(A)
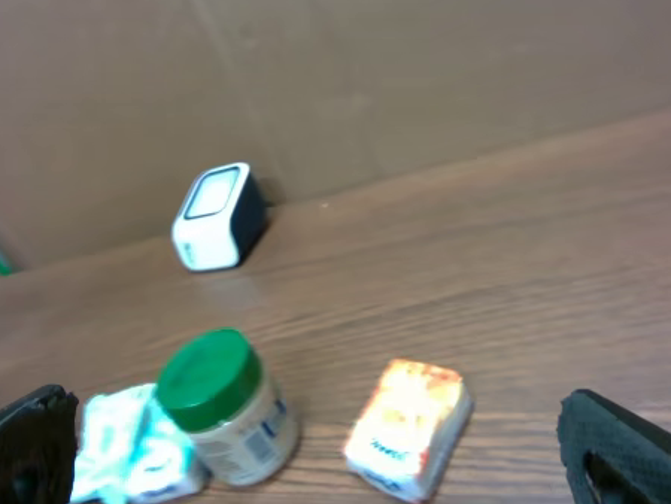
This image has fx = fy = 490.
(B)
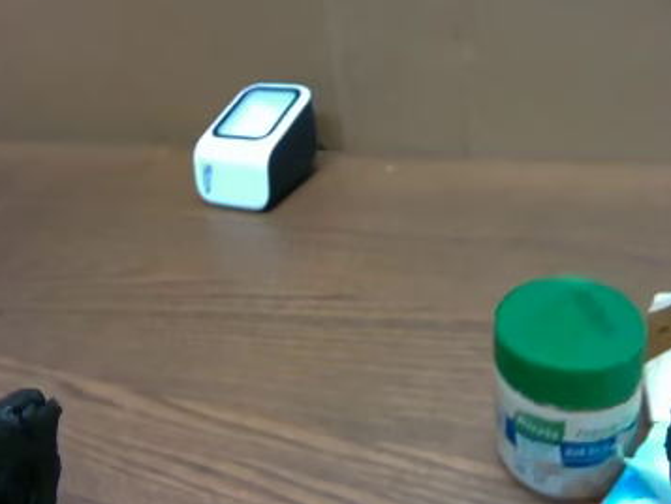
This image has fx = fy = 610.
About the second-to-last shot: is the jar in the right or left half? left
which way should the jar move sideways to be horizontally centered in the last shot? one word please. left
